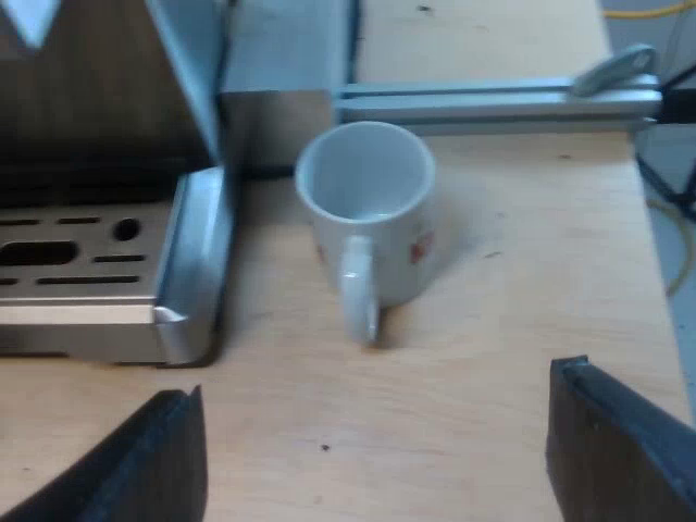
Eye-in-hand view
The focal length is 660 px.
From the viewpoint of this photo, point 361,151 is seventeen inches away.
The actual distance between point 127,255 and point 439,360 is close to eight inches.
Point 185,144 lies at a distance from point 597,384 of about sixteen inches.
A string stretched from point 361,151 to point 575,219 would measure six inches.
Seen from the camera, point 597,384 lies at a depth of four inches.
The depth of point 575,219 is nineteen inches.
